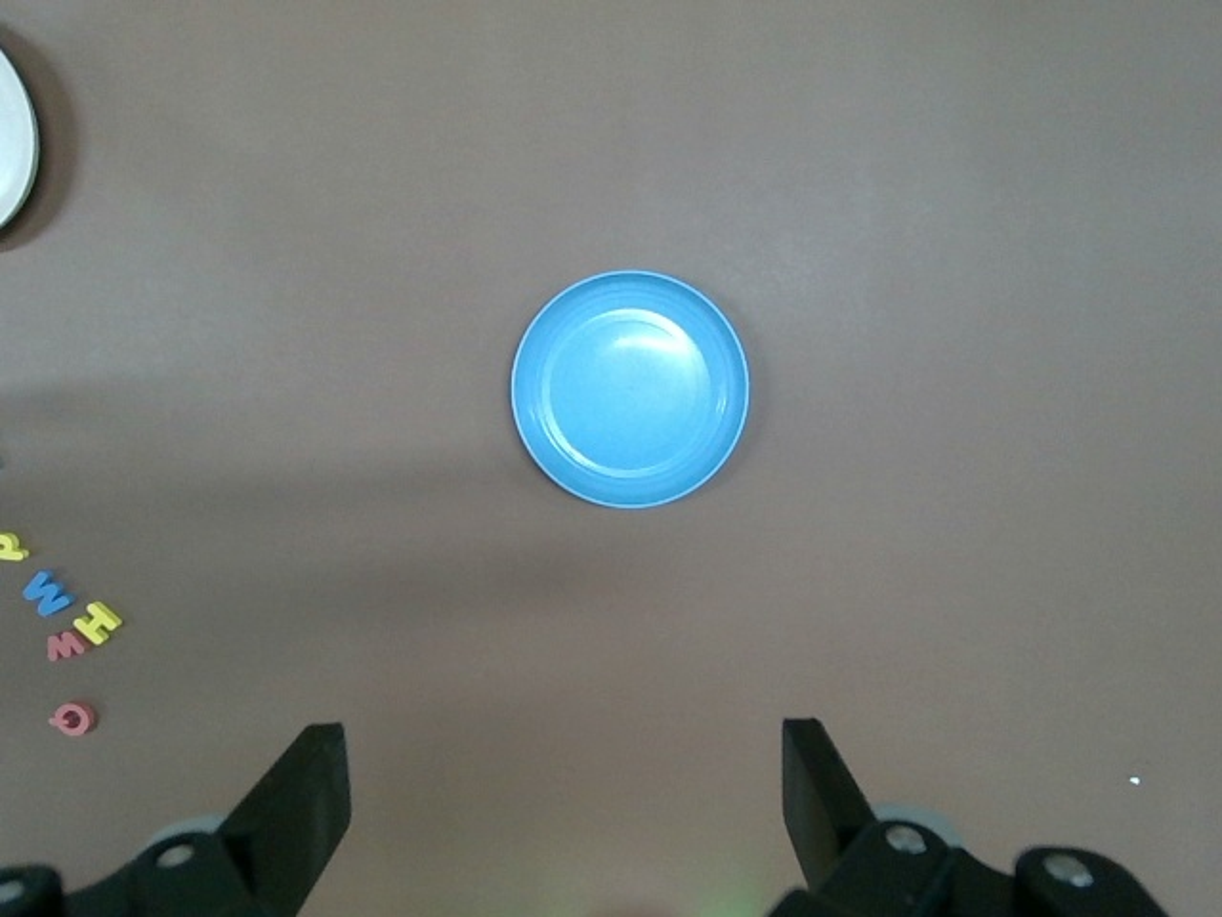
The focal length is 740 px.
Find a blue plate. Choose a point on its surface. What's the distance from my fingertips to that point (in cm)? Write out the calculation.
Where the fingertips would meet: pixel (565, 730), depth ~ 16.4 cm
Blue plate: pixel (631, 367), depth ~ 62.8 cm
Forward = object depth - fingertip depth = 62.8 - 16.4 = 46.4 cm
Right of the fingertips ~ 2.5 cm
Down from the fingertips ~ -13.9 cm
Total distance = sqrt(forward**2 + right**2 + down**2) = sqrt(46.4**2 + 2.5**2 + (-13.9)**2) = 48.5 cm
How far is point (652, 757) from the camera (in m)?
0.687
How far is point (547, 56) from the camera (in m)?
0.602
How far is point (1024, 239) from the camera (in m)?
0.608
